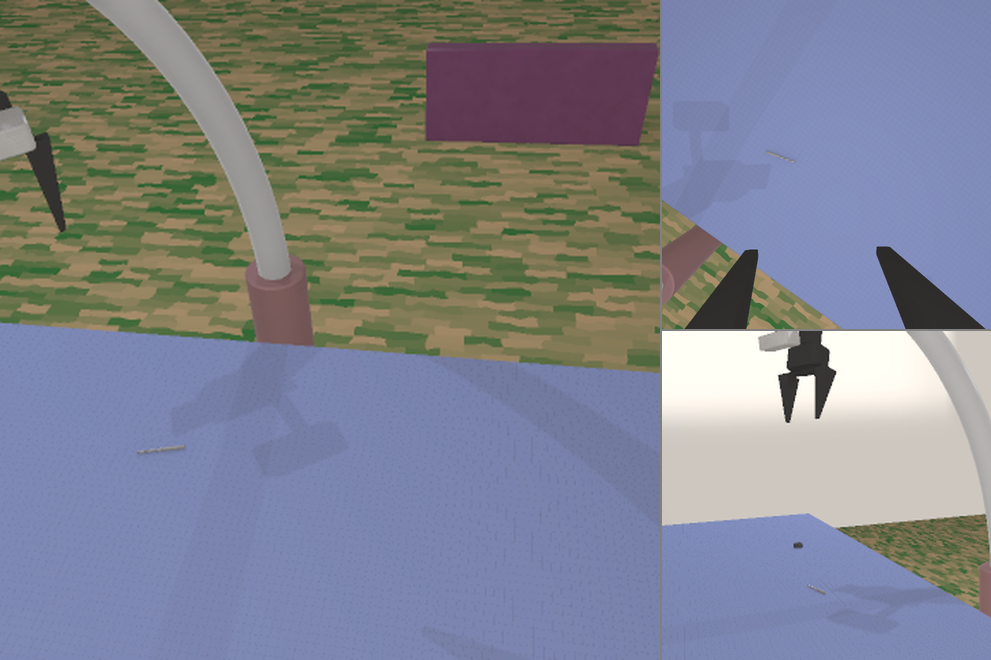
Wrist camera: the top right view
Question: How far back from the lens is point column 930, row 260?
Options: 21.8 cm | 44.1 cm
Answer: 44.1 cm

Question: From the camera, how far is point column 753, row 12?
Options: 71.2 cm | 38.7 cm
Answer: 38.7 cm

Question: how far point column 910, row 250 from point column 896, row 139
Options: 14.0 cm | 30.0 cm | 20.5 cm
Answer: 20.5 cm

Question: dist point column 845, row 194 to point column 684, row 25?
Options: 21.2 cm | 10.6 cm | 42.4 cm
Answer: 42.4 cm

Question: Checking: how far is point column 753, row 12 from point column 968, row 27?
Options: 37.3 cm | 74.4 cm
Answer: 37.3 cm

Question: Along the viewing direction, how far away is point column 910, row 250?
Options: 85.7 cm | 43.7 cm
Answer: 43.7 cm

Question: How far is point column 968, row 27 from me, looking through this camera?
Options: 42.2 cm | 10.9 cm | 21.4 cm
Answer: 42.2 cm

